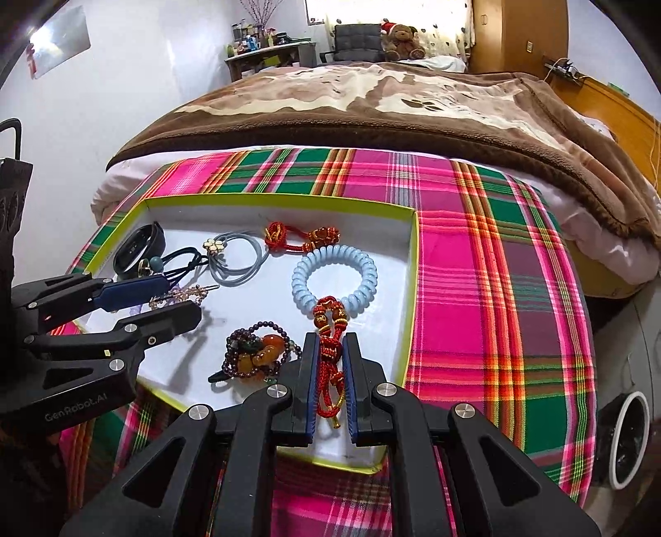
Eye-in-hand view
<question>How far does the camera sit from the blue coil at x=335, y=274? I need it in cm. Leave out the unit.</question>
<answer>16.7</answer>
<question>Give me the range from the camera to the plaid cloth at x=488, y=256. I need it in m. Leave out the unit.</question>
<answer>0.165</answer>
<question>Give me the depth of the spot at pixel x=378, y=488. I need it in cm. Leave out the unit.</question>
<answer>9.1</answer>
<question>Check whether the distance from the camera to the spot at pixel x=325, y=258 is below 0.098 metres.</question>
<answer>Nope.</answer>
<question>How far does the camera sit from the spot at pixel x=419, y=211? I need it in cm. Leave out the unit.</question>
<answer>20.2</answer>
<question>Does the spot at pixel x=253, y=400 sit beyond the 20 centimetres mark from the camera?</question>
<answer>Nope.</answer>
